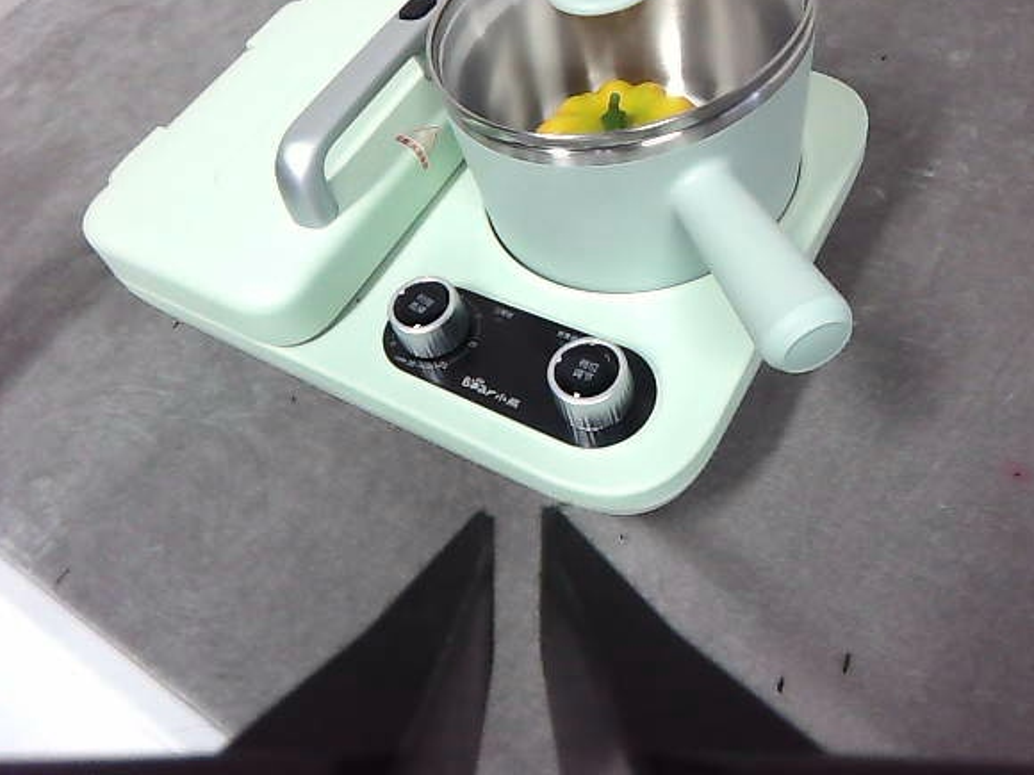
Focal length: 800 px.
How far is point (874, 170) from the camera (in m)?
0.435
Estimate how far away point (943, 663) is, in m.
0.298
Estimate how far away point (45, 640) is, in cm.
39.3
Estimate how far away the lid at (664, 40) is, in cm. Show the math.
Actual span: about 15.3 cm
Endpoints: (428, 45), (811, 38)
Span in pixels = sqrt((811 - 428)^2 + (45 - 38)^2) = 383 px
Depth = focal length * actual span / span in pixels = 800 * 15.3 / 383 = 32.0 cm
